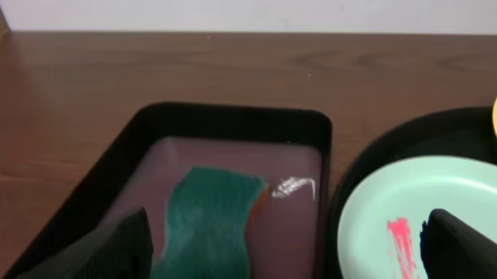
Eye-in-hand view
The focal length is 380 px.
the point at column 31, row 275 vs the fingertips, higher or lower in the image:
lower
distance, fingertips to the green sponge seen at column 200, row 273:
0.16 m
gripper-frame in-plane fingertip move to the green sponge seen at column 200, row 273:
left by 0.05 m and down by 0.12 m
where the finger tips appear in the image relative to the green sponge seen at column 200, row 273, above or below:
above
